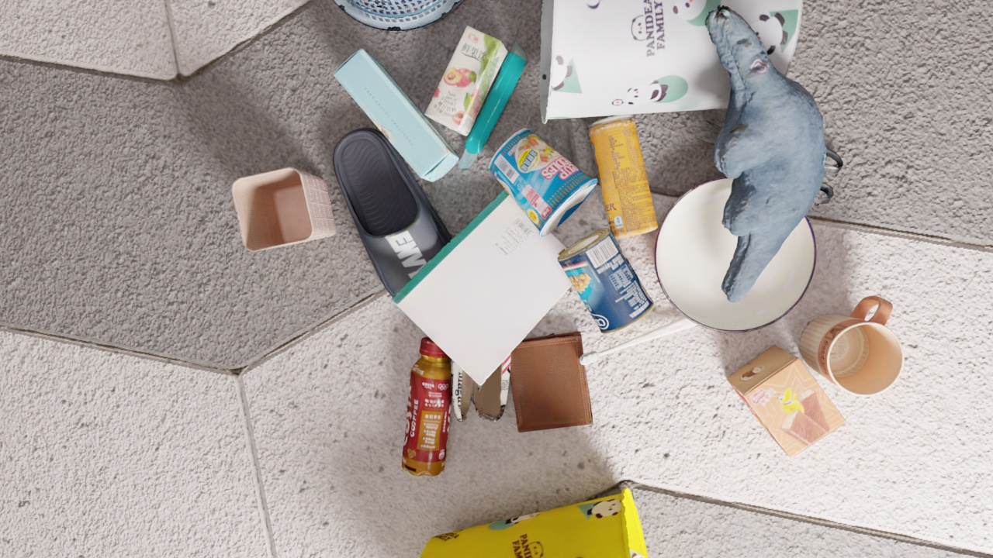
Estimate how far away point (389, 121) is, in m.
0.869
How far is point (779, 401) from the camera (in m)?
0.822
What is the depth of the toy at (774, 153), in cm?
75.2
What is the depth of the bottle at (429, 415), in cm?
92.6
